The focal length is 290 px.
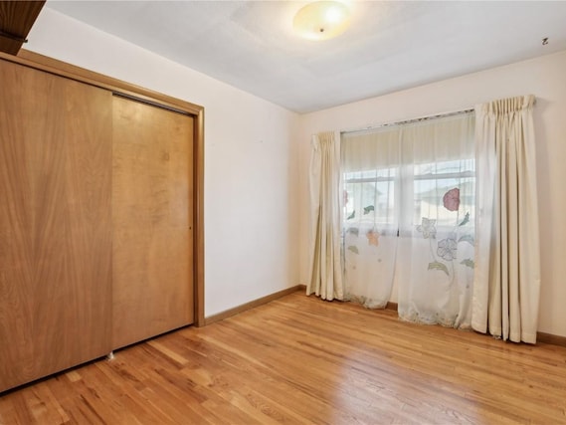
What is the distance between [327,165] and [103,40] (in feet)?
8.40

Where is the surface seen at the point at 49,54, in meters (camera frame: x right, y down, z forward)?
(-1.56, -1.06, 1.93)

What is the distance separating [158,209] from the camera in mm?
2578

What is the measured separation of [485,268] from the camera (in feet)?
8.48

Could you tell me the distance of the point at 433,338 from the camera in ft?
8.40

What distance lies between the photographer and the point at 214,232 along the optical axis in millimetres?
2970

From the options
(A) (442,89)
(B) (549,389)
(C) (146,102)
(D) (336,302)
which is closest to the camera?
(B) (549,389)

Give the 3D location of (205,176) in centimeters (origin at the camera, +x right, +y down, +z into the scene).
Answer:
(-78, -36, 288)

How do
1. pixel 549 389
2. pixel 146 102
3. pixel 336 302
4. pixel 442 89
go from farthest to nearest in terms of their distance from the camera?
1. pixel 336 302
2. pixel 442 89
3. pixel 146 102
4. pixel 549 389

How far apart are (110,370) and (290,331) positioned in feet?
4.82

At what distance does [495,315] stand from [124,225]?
331 cm

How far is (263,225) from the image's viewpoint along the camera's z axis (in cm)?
354

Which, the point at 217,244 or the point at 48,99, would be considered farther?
the point at 217,244

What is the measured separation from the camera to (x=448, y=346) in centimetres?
241

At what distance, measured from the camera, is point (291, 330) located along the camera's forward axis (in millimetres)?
2755

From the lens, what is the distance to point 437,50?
93.4 inches

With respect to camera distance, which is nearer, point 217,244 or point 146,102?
point 146,102

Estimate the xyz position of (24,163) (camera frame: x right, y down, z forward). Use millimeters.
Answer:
(-1655, -312, 1853)

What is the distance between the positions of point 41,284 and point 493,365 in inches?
128

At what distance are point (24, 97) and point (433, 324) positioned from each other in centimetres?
382

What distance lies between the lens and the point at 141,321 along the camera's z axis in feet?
8.13

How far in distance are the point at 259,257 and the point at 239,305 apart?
0.59 metres

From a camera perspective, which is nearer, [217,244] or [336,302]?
[217,244]
